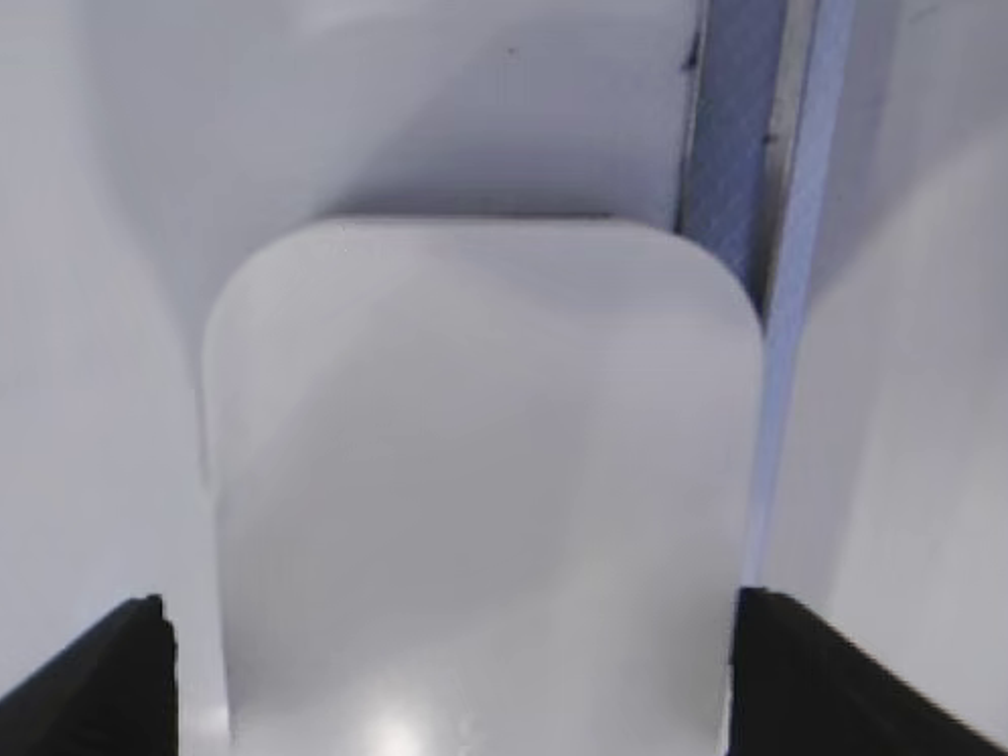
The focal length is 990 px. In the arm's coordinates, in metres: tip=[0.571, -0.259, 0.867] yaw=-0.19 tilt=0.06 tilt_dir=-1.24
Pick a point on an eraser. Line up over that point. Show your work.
Eraser: at (475, 448)
Where the gripper would land: (447, 630)
Gap right in the picture ~ 0.004 m
Gap up in the picture ~ 0.024 m
Picture right, in the arm's axes = (cos(yaw), sin(yaw)) = (cos(-0.19), sin(-0.19)) = (0.982, -0.189)
Picture up, in the arm's axes = (-sin(yaw), cos(yaw)) = (0.189, 0.982)
Move = gap right * picture right + gap up * picture up = 0.004 * (0.982, -0.189) + 0.024 * (0.189, 0.982) = (0.008, 0.023) m
New position = tip + move = (0.571, -0.259) + (0.008, 0.023) = (0.579, -0.236) m
Distance to move = sqrt(0.008**2 + 0.023**2) = 0.024 m
Already lined up (within 0.02 m)? 0.024 >= 0.02, so no
